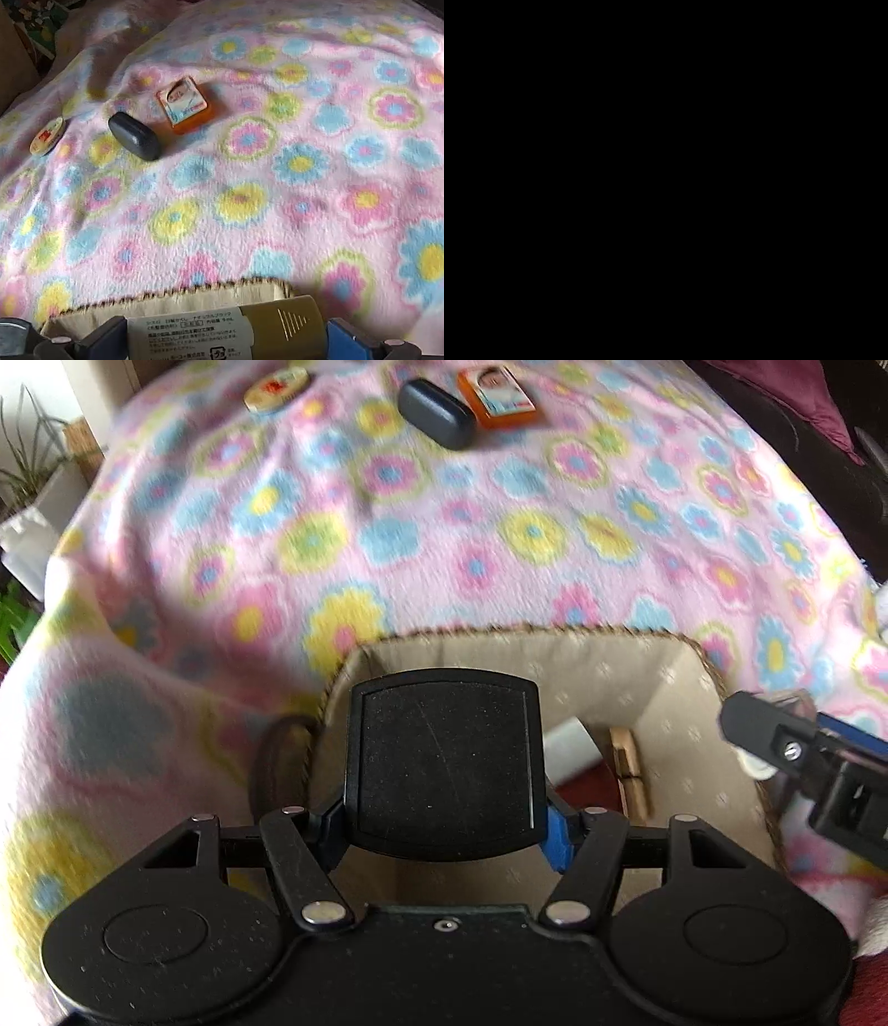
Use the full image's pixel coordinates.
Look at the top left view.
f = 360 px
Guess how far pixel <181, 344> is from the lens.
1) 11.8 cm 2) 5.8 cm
1) 11.8 cm
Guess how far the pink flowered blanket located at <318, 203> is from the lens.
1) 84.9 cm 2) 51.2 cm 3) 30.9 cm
3) 30.9 cm
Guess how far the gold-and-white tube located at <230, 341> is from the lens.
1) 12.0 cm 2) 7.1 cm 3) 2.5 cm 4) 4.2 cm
1) 12.0 cm
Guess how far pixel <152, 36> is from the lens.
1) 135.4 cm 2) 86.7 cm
2) 86.7 cm
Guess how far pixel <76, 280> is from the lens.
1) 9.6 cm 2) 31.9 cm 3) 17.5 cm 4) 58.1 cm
2) 31.9 cm
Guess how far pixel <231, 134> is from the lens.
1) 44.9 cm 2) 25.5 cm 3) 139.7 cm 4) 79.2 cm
1) 44.9 cm
